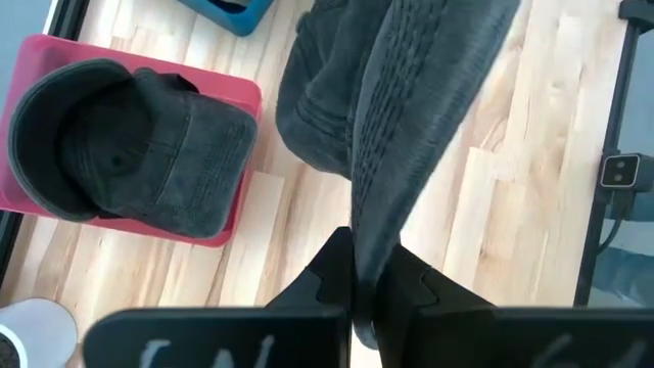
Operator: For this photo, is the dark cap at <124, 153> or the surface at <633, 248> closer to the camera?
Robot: the dark cap at <124, 153>
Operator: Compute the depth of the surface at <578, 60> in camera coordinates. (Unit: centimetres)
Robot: 47.9 cm
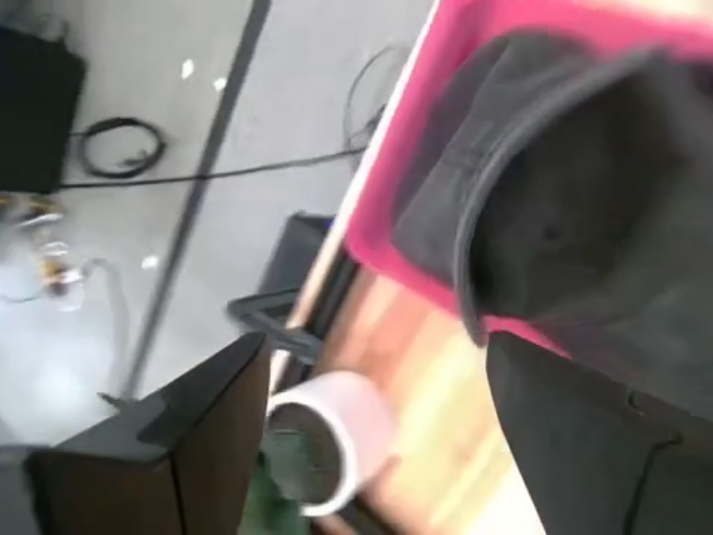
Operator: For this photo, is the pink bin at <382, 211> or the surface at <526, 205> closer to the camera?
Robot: the surface at <526, 205>
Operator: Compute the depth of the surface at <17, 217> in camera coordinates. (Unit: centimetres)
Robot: 218.6 cm
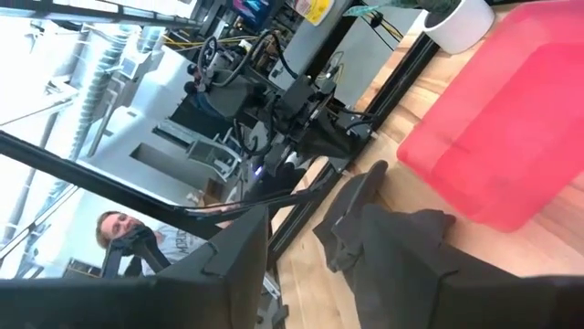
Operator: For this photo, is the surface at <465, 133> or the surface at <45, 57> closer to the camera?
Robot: the surface at <465, 133>
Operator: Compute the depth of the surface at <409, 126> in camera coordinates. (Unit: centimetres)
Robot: 57.6 cm
